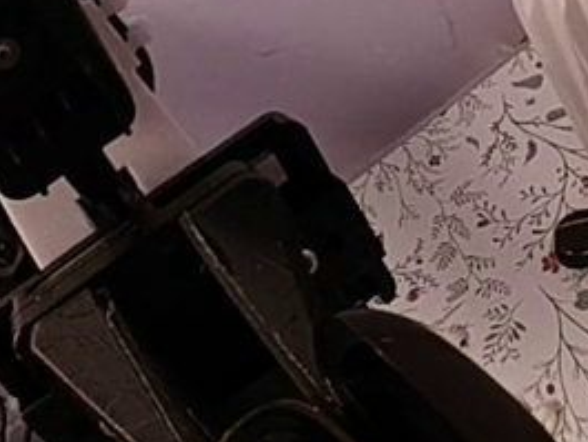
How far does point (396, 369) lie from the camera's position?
105 millimetres

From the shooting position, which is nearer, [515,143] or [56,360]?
[56,360]

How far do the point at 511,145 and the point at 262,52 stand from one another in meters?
0.251

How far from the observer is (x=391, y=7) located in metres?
0.718

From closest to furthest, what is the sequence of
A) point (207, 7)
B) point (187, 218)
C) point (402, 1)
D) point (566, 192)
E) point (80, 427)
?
point (187, 218), point (80, 427), point (566, 192), point (207, 7), point (402, 1)

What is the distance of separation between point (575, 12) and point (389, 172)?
0.340 meters

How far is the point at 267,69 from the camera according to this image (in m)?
0.718

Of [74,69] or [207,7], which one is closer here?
[74,69]

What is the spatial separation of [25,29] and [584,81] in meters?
0.362

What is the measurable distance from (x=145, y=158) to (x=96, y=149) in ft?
0.108

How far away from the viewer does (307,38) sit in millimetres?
713

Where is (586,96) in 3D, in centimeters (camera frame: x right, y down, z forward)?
(17.5, -7.3, 42.5)

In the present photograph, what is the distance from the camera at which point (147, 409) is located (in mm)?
141

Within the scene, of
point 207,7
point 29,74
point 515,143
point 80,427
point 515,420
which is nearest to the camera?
point 515,420

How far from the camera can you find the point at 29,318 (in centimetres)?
16.5

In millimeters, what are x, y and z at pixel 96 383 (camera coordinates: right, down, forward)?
(-40, 33, 148)

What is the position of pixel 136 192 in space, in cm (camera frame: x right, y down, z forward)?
(-3.9, -0.7, 18.5)

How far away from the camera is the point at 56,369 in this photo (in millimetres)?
154

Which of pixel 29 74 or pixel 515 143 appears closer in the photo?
pixel 29 74

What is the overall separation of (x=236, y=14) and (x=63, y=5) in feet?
1.871

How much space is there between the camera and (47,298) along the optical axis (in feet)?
0.553

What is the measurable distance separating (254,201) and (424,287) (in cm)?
44.5

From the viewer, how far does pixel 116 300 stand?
16.7 cm
